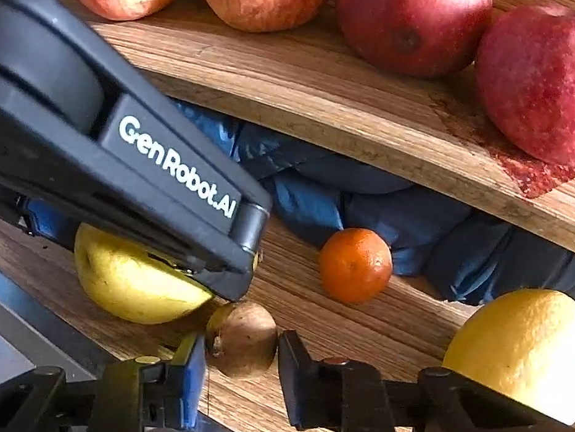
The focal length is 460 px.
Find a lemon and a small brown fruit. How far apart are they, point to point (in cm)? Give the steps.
Lemon: pixel (529, 345), depth ~ 11.9 cm
Small brown fruit: pixel (241, 330), depth ~ 13.6 cm
Offset across the image ~ 8.8 cm
Depth offset = 13.6 - 11.9 = 1.7 cm
Total distance = sqrt(offset across the image**2 + depth offset**2) = sqrt(8.8**2 + 1.7**2) = 9.0 cm
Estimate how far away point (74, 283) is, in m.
0.198
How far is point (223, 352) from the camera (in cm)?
13.7
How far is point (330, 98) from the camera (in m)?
0.171
